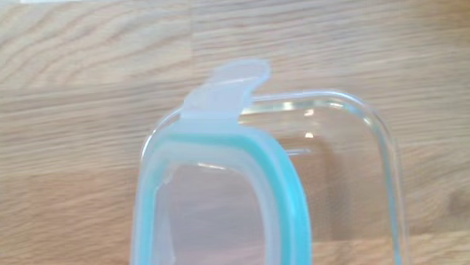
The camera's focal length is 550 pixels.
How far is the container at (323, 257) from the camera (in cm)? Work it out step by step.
Real span ~ 15.5 cm
Opposite edges: (137, 202), (402, 202)
Span in pixels = 402 - 137 = 265 px
Distance = focal length * real span / span in pixels = 550 * 15.5 / 265 = 32.2 cm
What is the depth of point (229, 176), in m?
0.320
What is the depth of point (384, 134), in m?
0.330
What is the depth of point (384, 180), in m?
0.327
